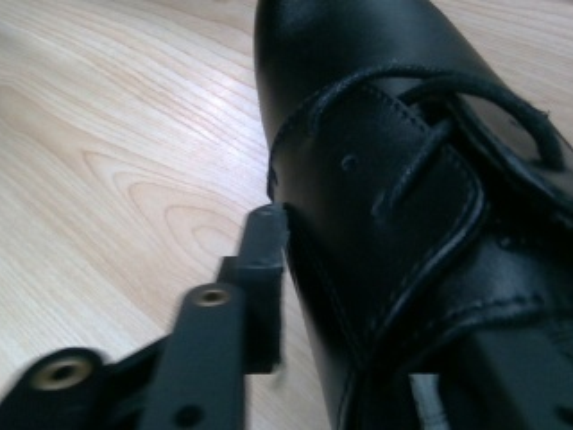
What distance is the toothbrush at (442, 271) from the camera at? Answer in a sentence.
The camera can't see the toothbrush from here.

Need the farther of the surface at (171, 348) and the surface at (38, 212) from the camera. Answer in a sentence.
Comparing the surface at (38, 212) and the surface at (171, 348), the more distant object is the surface at (38, 212).

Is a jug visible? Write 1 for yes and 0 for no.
0

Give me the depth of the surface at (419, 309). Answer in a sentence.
The estimated depth of the surface at (419, 309) from the camera is 66 mm.

